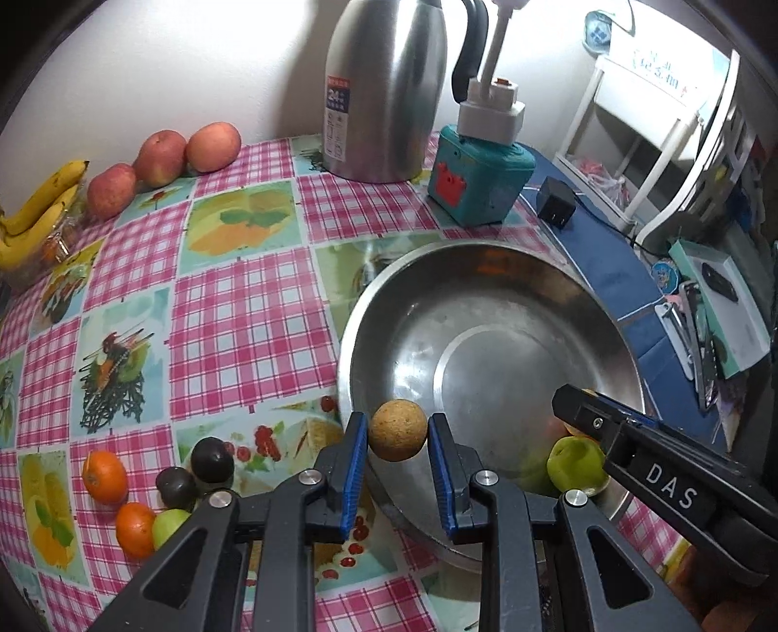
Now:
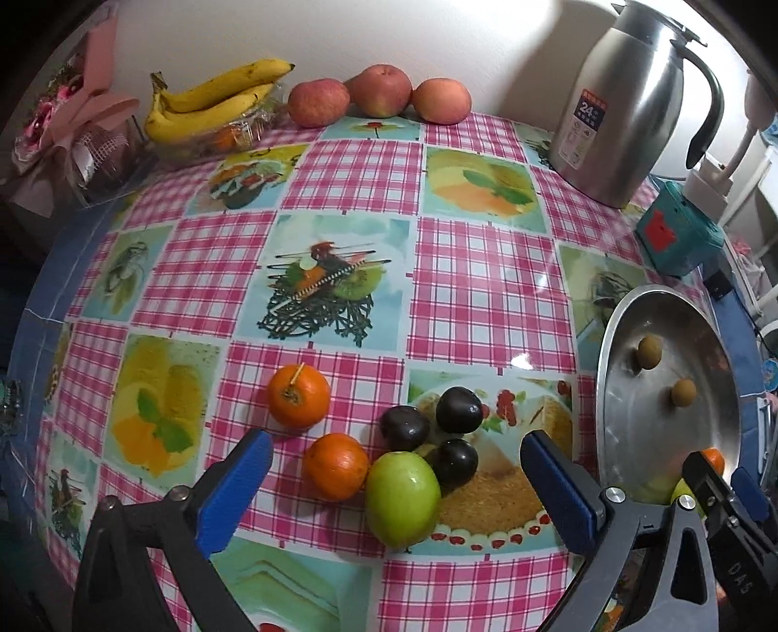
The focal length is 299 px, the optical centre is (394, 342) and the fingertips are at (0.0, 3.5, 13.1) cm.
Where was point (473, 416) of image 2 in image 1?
[219, 463]
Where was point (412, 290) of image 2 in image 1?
[169, 355]
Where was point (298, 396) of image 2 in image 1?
[96, 478]
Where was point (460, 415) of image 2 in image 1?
[206, 465]
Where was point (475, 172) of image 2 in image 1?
[232, 210]
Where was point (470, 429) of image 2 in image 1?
[226, 474]
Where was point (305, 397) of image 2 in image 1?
[100, 478]
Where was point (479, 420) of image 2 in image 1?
[230, 464]
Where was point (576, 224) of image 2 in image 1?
[341, 218]
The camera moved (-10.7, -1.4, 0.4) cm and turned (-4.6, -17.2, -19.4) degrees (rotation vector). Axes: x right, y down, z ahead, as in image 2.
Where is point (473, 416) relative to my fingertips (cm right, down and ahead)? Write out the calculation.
Same point in image 1: (219, 463)
Lens distortion: too large to triangulate
Depth: about 15.1 cm
Right of the camera: about 4.2 cm
Down from the camera: about 3.9 cm
Offset = (right, down, depth) - fingertips = (4.2, 3.9, 15.1) - (0.0, 3.5, 13.1) = (4.2, 0.4, 2.0) cm
If I closed now, would that point be between the fingertips? no
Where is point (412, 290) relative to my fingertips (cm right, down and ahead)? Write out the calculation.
Same point in image 1: (169, 355)
Lens distortion: too large to triangulate
Depth: about 20.0 cm
Right of the camera = (x - centre x) * depth / focal length = (412 - 394) * 20.0 / 299 = 1.2 cm
Down from the camera = (y - centre y) * depth / focal length = (290 - 342) * 20.0 / 299 = -3.5 cm
Offset = (right, down, depth) - fingertips = (1.2, -3.5, 20.0) - (0.0, 3.5, 13.1) = (1.2, -7.0, 6.9) cm
If I closed now, would that point be between the fingertips? no
